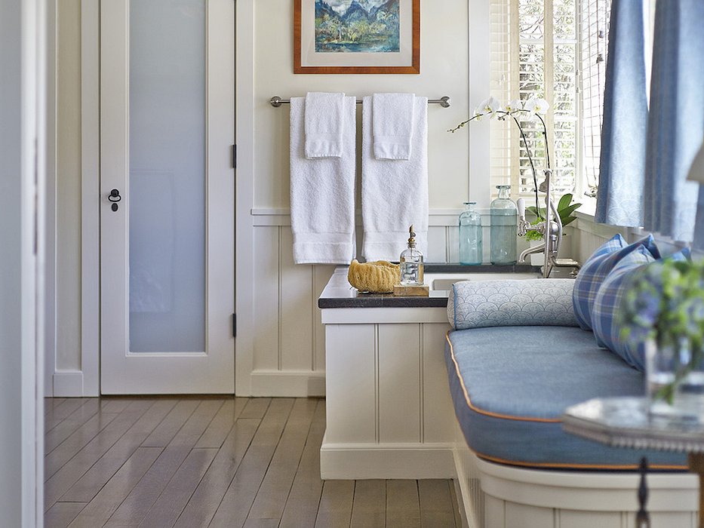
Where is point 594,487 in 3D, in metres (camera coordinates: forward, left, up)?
(1.77, -0.49, -0.45)

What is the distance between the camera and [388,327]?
9.54ft

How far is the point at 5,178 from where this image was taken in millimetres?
1979

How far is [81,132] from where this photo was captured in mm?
4091

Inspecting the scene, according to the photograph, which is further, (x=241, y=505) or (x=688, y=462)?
(x=241, y=505)

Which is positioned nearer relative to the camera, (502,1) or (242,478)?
(242,478)

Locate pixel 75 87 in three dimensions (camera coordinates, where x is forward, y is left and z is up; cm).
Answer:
(407, 125, 80)

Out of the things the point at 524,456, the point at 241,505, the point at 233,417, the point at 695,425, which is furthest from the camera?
the point at 233,417

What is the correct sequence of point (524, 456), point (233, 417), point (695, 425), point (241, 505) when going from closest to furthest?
1. point (695, 425)
2. point (524, 456)
3. point (241, 505)
4. point (233, 417)

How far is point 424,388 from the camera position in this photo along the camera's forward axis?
291 centimetres

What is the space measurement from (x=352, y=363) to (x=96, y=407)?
156 centimetres

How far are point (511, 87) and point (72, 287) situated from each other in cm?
221

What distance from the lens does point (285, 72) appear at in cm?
405

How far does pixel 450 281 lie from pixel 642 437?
8.26 ft

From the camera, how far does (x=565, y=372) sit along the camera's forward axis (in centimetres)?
209

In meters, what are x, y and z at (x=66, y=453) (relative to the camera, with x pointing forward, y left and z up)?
(3.21, 1.02, -0.68)

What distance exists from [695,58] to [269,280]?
7.86 ft

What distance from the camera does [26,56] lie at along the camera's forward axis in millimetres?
1979

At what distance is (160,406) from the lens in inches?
156

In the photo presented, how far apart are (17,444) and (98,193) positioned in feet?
7.43

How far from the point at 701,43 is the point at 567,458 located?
1056 millimetres

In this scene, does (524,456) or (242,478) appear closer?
(524,456)

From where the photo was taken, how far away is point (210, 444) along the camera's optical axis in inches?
131
